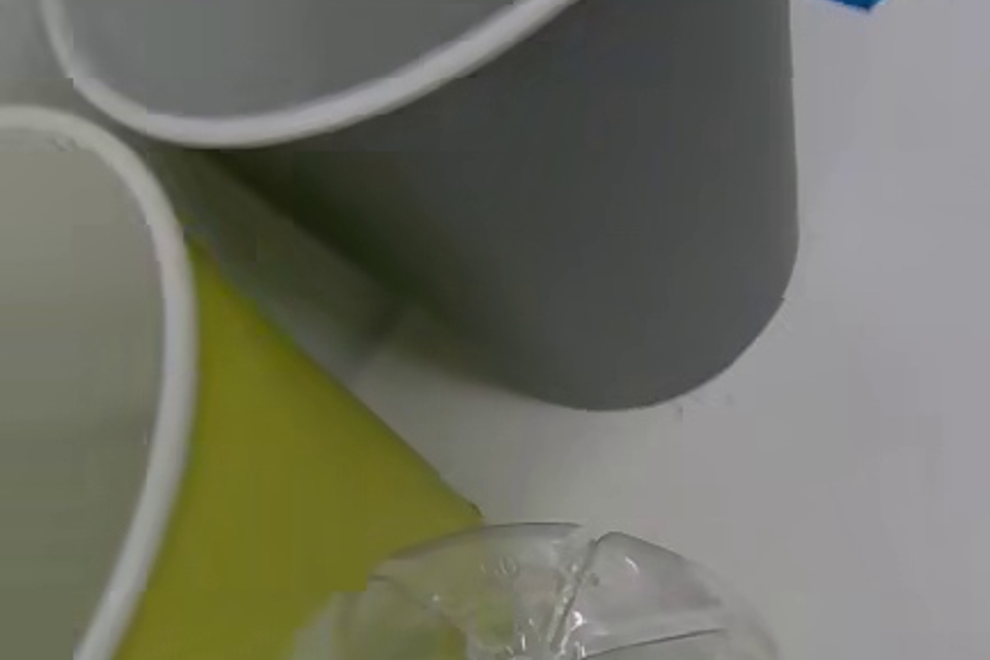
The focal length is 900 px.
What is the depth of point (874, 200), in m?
0.38
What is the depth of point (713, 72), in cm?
22.2
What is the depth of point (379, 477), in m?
0.28
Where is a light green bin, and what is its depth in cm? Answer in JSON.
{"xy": [216, 631], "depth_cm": 19.6}
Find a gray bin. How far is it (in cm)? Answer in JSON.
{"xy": [553, 99], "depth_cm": 19.5}
